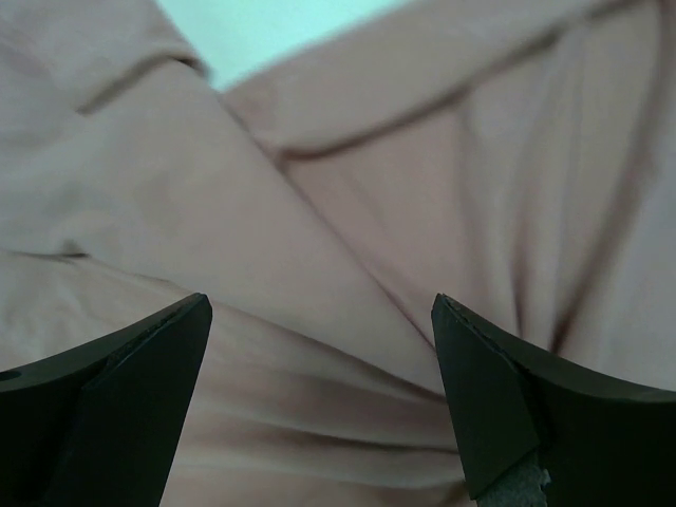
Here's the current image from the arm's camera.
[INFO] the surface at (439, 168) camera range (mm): 208
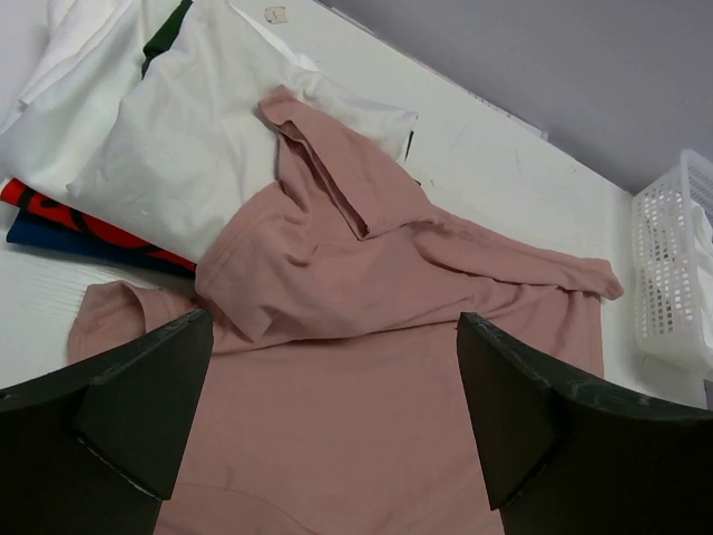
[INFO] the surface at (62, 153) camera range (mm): 300
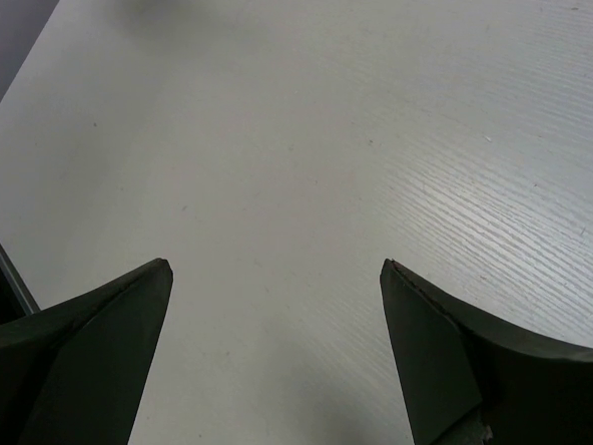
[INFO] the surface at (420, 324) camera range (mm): 107
